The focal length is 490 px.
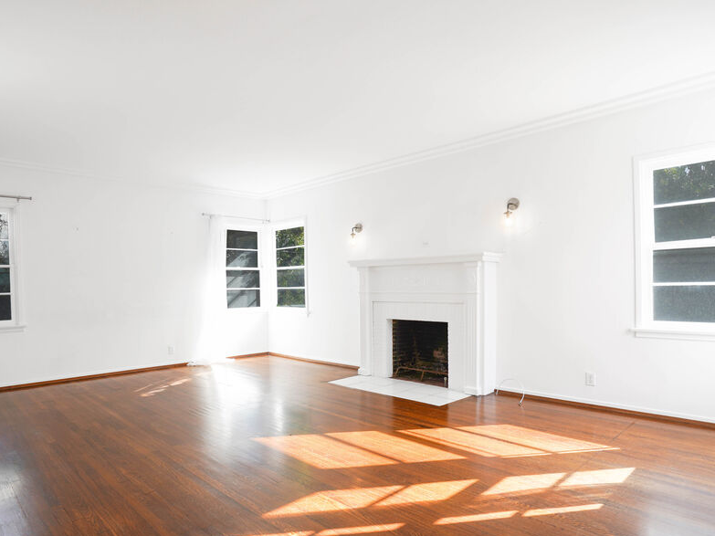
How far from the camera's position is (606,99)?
4272mm

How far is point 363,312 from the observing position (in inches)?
239

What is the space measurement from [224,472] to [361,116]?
3203mm

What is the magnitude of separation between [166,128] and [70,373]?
344 centimetres

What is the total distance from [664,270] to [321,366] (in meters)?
4.23

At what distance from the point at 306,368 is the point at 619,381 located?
12.5ft

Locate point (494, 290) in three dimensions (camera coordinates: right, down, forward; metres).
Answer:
(1.41, 0.25, 5.15)

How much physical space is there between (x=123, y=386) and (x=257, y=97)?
374 cm

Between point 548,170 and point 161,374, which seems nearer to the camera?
point 548,170

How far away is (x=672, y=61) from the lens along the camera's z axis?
360 centimetres

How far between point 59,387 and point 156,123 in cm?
337

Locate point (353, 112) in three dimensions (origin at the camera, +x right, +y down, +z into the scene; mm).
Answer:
(-43, -1372, 4416)

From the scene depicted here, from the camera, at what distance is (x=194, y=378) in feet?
19.8

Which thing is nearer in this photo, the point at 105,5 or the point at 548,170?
the point at 105,5

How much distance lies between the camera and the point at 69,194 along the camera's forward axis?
5970mm

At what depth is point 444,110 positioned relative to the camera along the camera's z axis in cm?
447

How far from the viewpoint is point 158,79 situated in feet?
11.6

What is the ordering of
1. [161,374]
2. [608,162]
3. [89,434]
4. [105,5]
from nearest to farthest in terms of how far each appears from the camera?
[105,5]
[89,434]
[608,162]
[161,374]

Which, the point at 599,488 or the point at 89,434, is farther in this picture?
the point at 89,434

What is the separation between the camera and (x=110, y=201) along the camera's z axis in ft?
20.8

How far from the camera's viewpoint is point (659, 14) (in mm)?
2954

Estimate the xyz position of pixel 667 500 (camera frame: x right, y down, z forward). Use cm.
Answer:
(162, 123, 259)

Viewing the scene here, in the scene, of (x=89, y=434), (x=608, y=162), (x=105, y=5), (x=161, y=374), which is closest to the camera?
(x=105, y=5)
